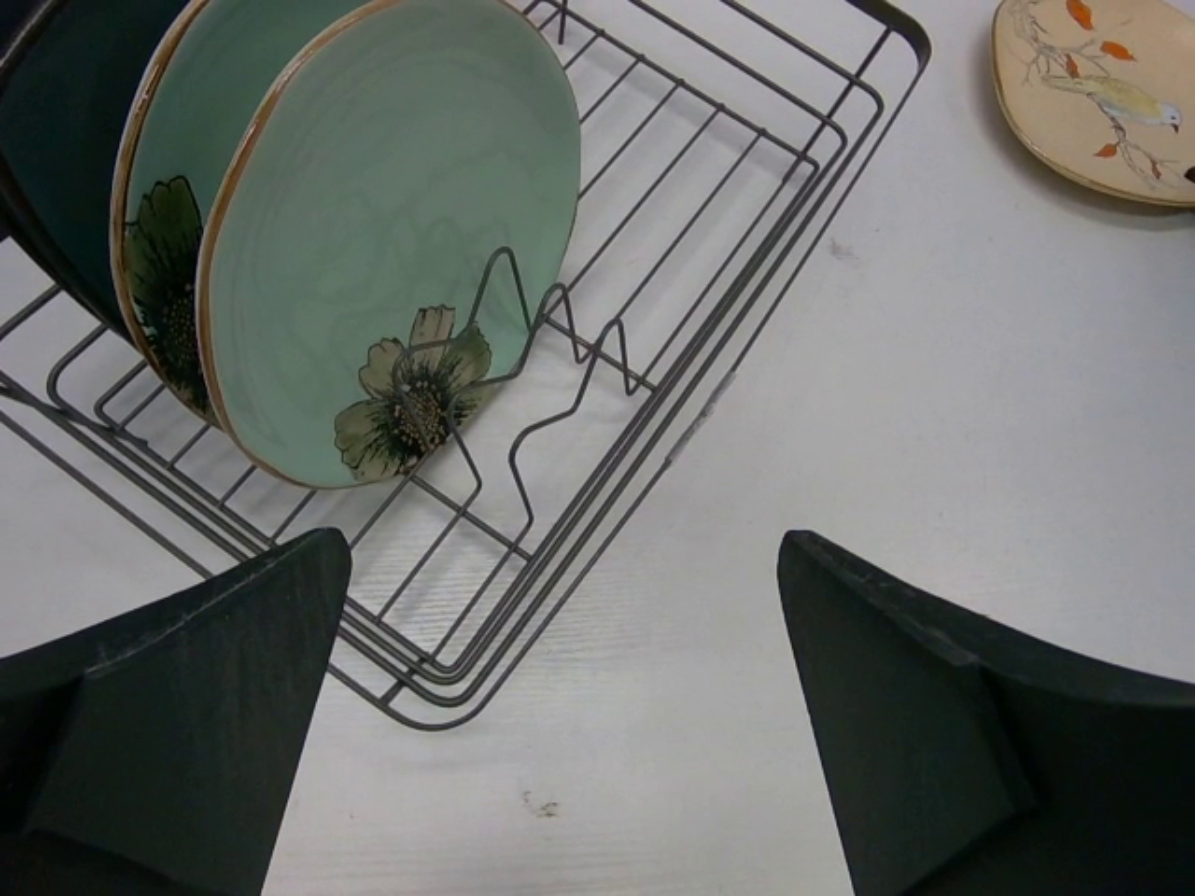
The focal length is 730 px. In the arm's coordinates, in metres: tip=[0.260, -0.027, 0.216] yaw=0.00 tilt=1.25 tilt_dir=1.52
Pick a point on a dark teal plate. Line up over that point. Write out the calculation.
Dark teal plate: pixel (56, 168)
Spot straight below the gripper: (515, 654)
Offset right in the picture: about -0.147 m
Offset up in the picture: about 0.117 m
Picture right, in the arm's axes = (cos(yaw), sin(yaw)) = (cos(0.00), sin(0.00)) = (1.000, 0.000)
Picture up, in the arm's axes = (-sin(yaw), cos(yaw)) = (0.000, 1.000)
Move = offset right * picture right + offset up * picture up = -0.147 * (1.000, 0.000) + 0.117 * (0.000, 1.000) = (-0.147, 0.117) m
Goal = tip + move = (0.260, -0.027) + (-0.147, 0.117) = (0.113, 0.090) m
Distance to move = sqrt((-0.147)^2 + 0.117^2) = 0.188 m
Already lined up (within 0.02 m)? 0.188 >= 0.02, so no
